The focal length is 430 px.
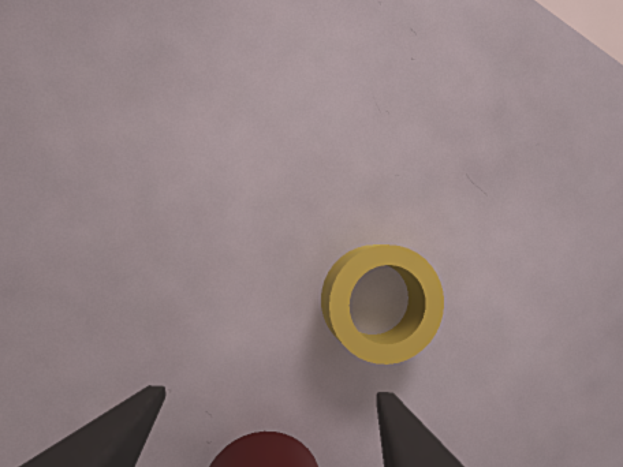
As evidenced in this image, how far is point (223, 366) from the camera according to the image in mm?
177

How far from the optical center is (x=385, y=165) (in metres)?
0.190

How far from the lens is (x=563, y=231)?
20.3 centimetres

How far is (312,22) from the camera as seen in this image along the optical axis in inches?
7.37

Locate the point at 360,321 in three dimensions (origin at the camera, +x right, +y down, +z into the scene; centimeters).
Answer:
(2.1, 3.9, 18.7)

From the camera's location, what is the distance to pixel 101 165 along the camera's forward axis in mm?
173

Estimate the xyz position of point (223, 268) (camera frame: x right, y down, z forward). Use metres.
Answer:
(-0.037, 0.015, 0.179)

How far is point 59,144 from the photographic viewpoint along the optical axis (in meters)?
0.171

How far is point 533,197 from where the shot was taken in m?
0.201

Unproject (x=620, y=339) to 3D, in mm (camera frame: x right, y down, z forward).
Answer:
(155, 53, 207)

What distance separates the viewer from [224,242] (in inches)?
7.04

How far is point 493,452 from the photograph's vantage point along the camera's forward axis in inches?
7.68
